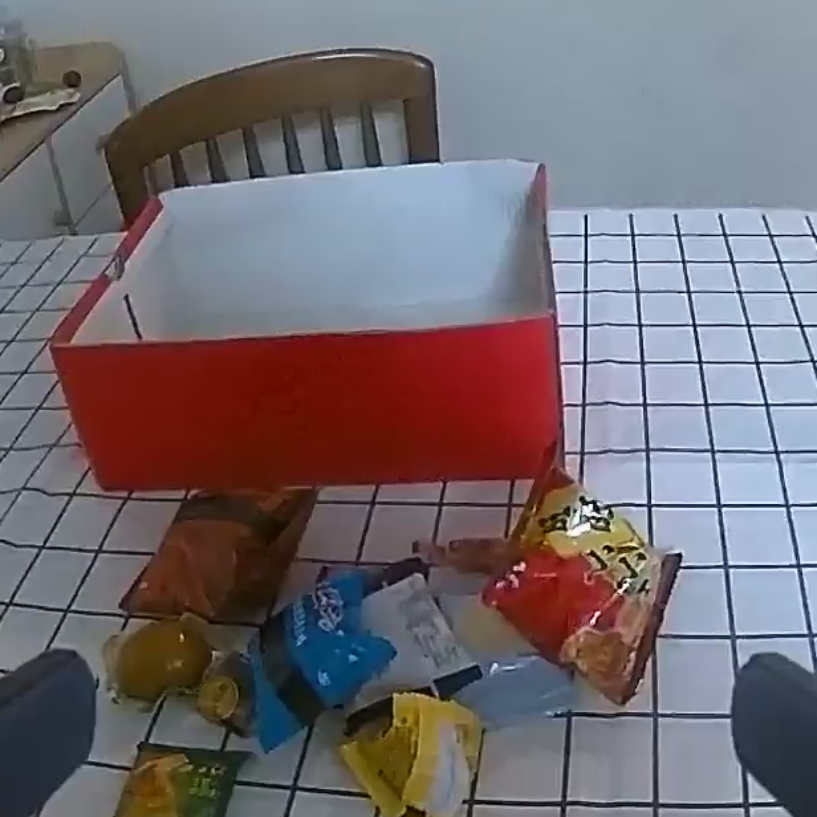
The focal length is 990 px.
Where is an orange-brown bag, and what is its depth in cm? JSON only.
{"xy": [219, 548], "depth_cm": 46.5}
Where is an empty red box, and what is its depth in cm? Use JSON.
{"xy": [313, 397], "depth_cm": 52.3}
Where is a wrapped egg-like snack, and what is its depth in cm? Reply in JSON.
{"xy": [162, 655], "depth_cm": 44.4}
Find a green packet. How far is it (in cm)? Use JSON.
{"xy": [166, 807], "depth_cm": 38.6}
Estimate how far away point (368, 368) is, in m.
0.51
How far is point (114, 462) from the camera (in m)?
0.57
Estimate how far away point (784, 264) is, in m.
0.72
